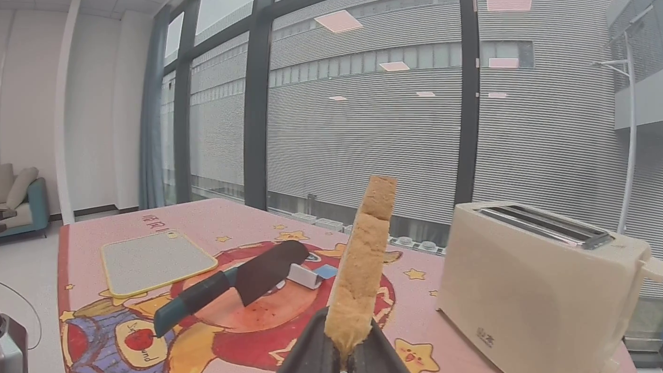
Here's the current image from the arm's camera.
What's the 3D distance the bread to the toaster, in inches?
around 8.0 inches
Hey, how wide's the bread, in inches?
around 0.6 inches
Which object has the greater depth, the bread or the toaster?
the toaster
